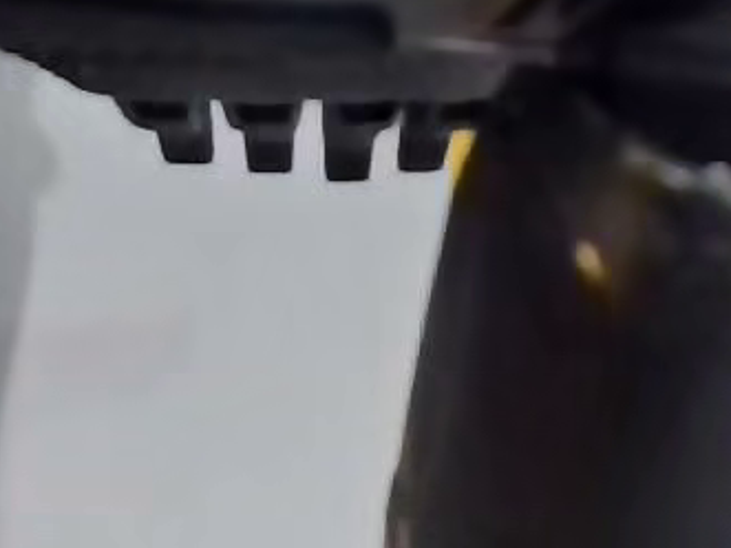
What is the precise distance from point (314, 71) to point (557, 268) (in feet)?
0.101

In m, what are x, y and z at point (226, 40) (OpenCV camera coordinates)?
(-0.012, -0.020, 0.056)

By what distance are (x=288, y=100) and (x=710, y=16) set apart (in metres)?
0.045

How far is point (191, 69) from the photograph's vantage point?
0.211 feet

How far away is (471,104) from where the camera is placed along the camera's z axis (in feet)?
0.243

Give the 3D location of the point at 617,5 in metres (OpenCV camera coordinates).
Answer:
(0.019, -0.020, 0.050)

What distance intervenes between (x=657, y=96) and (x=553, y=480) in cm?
3.0

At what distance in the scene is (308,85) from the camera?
69 millimetres

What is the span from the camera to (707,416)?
0.145 ft

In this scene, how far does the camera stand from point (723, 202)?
4.2 cm

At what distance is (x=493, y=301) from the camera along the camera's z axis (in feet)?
0.181

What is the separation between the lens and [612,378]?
0.046 metres

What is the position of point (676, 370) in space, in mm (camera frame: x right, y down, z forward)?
(20, 6, 44)

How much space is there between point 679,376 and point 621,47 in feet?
0.080

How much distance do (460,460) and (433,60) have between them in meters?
0.035

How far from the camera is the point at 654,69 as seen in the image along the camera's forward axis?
5.0cm

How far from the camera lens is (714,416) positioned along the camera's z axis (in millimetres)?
44
